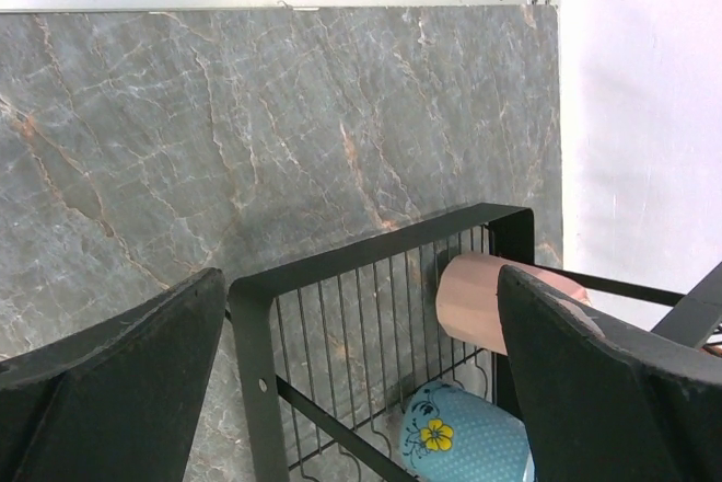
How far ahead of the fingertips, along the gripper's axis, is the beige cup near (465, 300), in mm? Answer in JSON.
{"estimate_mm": 122}

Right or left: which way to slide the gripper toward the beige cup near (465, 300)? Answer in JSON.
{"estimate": "right"}

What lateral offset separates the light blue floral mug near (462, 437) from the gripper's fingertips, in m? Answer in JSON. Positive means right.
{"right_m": 0.082}

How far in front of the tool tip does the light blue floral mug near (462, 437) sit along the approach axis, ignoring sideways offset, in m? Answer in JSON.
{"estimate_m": 0.027}

